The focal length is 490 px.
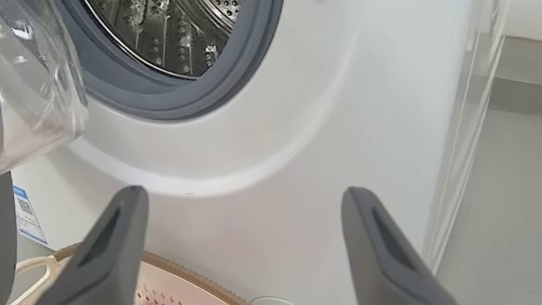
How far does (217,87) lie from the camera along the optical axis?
0.443 metres

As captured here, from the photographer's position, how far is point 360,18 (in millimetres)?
347

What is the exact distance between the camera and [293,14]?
0.378 m

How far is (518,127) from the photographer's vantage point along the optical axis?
44.18 inches

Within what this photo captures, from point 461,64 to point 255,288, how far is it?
33.0 cm

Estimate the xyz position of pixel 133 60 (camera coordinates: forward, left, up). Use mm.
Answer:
(593, 172, 114)

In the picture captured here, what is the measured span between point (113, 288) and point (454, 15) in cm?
28.7

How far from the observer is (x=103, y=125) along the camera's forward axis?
552 mm

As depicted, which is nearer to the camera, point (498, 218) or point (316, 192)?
point (316, 192)

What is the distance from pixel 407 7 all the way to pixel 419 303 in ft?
0.896

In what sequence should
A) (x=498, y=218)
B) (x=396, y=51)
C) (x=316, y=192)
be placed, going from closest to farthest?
(x=396, y=51)
(x=316, y=192)
(x=498, y=218)

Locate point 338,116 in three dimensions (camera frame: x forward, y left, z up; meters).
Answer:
(0.379, -0.050, 0.027)

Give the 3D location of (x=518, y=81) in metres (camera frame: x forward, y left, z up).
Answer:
(1.152, -0.557, 0.160)

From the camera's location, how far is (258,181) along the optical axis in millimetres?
453

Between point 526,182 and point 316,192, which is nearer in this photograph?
point 316,192

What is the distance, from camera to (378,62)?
0.344m

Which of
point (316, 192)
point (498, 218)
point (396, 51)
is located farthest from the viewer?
point (498, 218)

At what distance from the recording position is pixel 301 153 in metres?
0.414

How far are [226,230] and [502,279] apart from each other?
470 mm

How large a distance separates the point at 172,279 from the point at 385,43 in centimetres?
37.3

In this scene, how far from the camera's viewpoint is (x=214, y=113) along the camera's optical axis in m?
0.468

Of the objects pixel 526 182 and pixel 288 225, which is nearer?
pixel 288 225

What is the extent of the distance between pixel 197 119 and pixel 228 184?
0.072 metres
